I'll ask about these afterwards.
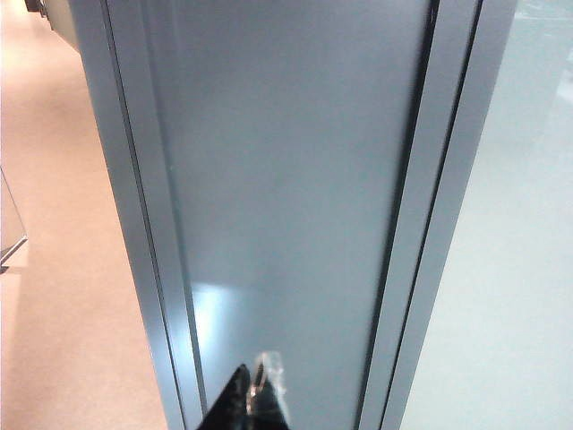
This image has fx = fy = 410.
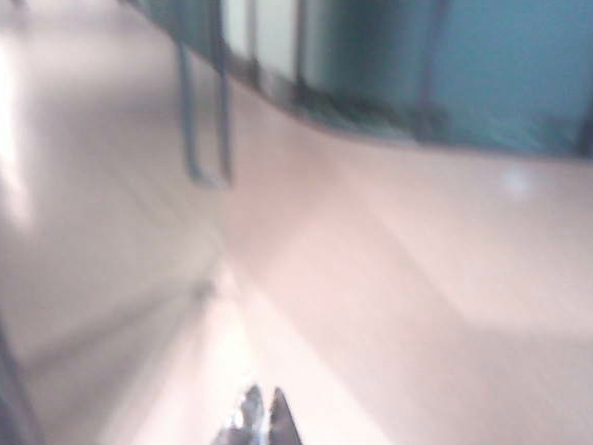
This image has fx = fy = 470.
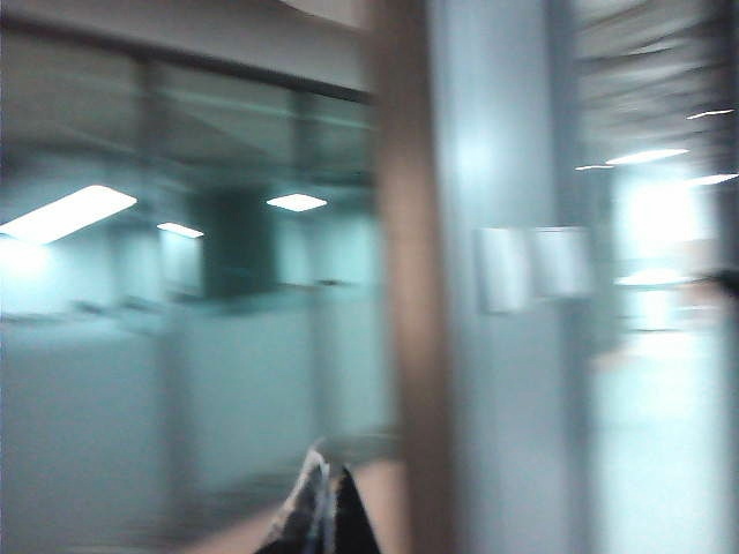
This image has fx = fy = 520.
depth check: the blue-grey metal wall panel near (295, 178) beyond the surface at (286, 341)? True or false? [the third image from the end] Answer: false
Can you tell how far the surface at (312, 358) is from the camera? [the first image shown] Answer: 0.492 m
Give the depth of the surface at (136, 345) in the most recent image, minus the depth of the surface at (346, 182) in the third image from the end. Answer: 2.362 m
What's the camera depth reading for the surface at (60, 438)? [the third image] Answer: 2.454 m
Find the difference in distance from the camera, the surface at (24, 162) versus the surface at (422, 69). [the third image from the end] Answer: 1.954 m
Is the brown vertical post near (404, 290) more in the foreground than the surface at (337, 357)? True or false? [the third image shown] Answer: true
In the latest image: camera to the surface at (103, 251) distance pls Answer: 2.641 m
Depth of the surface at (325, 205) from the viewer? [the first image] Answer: 0.379 m
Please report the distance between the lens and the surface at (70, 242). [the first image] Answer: 1.652 m
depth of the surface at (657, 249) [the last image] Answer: 2.623 m
